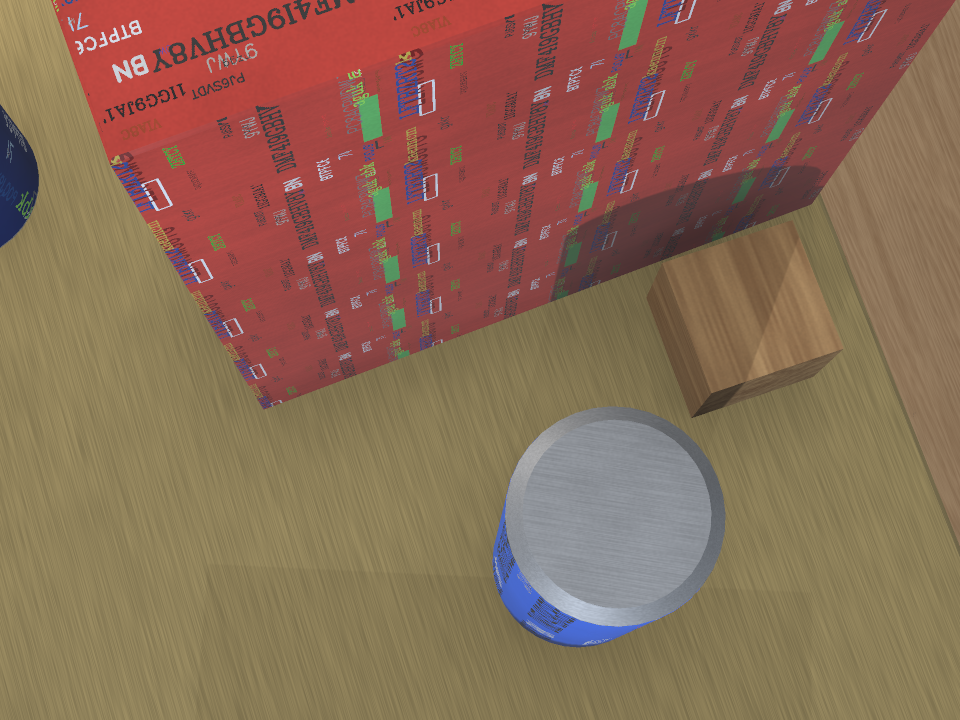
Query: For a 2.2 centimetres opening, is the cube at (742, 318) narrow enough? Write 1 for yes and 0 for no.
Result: 0
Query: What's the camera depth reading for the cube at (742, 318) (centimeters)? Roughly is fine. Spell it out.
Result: Forty-nine centimetres.
